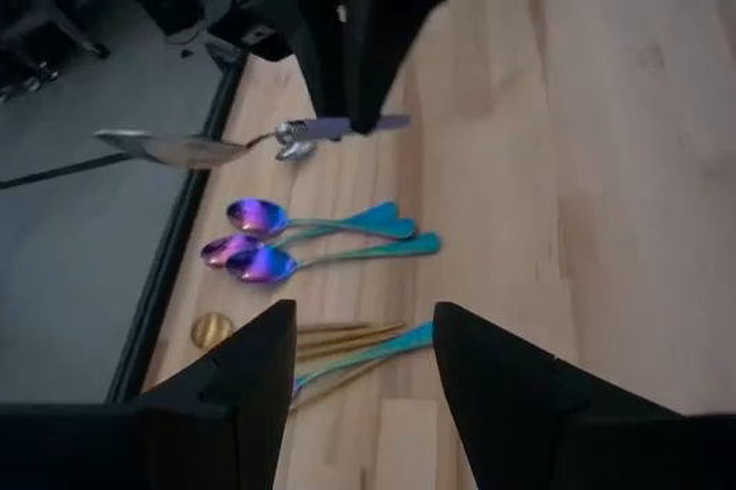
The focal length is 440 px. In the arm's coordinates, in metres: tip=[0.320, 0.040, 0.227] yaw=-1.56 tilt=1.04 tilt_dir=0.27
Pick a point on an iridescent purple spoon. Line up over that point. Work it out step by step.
Iridescent purple spoon: pixel (255, 215)
Spot straight below the gripper: (500, 474)
Offset right in the picture ≈ -0.186 m
Offset up in the picture ≈ 0.252 m
Picture right, in the arm's axes = (cos(yaw), sin(yaw)) = (cos(-1.56), sin(-1.56)) = (0.011, -1.000)
Picture up, in the arm's axes = (-sin(yaw), cos(yaw)) = (1.000, 0.011)
Move = offset right × picture right + offset up × picture up = -0.186 × (0.011, -1.000) + 0.252 × (1.000, 0.011) = (0.250, 0.189) m
New position = tip + move = (0.320, 0.040) + (0.250, 0.189) = (0.570, 0.229) m
Length of the move = √(0.250² + 0.189²) = 0.313 m
Lined up before the move (within 0.02 m)? 0.313 ≥ 0.02, so no
